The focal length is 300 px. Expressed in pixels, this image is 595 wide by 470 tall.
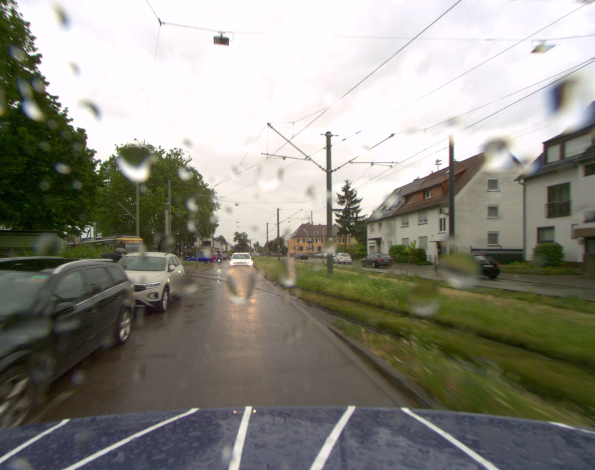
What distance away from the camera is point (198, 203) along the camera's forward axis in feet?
138

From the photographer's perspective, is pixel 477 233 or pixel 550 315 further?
pixel 477 233

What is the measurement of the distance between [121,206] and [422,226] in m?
36.1

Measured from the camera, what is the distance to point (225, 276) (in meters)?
19.6

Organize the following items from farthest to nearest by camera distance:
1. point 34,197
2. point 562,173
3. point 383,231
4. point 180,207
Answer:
point 383,231 > point 180,207 > point 562,173 > point 34,197

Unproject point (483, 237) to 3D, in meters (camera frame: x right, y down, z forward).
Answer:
(17.90, 0.39, 33.80)

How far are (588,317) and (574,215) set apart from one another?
17.5m

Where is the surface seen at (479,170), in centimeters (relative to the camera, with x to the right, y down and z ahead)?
(1741, -617, 3391)

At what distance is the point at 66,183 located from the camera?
9.51 metres

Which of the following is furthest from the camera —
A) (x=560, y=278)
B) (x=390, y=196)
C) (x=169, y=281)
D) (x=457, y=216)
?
(x=390, y=196)

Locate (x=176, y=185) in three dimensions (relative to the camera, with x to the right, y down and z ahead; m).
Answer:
(-16.99, -6.88, 40.57)

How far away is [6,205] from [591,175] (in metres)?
29.6

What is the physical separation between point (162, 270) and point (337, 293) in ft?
19.4

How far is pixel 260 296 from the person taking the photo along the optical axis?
10.7 m

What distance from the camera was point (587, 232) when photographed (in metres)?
20.6

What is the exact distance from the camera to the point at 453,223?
1100 inches

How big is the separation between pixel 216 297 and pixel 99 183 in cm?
646

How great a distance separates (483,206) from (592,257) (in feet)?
53.2

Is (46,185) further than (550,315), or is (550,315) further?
(46,185)

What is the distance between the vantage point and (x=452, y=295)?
456 inches

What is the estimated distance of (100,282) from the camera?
432cm

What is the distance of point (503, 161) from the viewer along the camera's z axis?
34.6m

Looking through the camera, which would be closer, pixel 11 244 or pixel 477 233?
pixel 11 244
